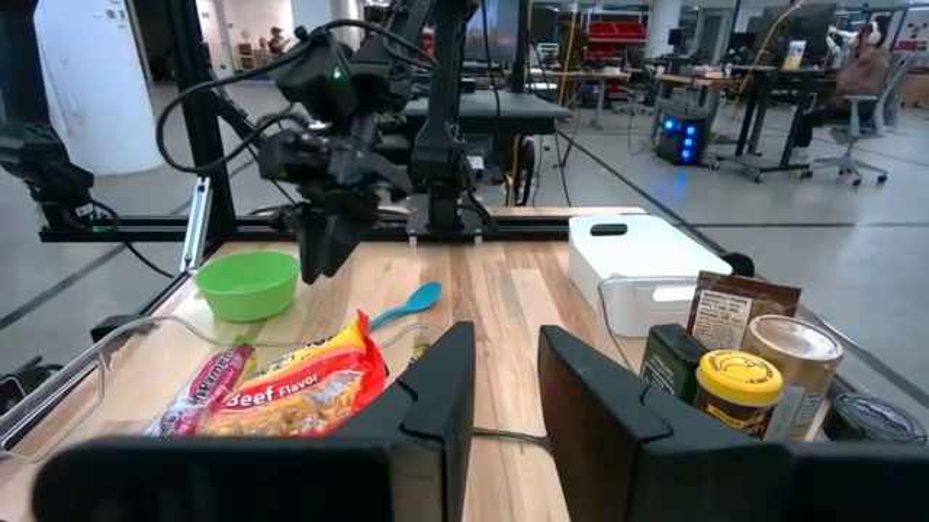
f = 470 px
In the image, the sideways direction away from the ramen packet at [324, 382] for the gripper is right.
Taking the ramen packet at [324, 382] as reference, the yellow-lidded jar at [741, 379] appears on the right side in the photo.
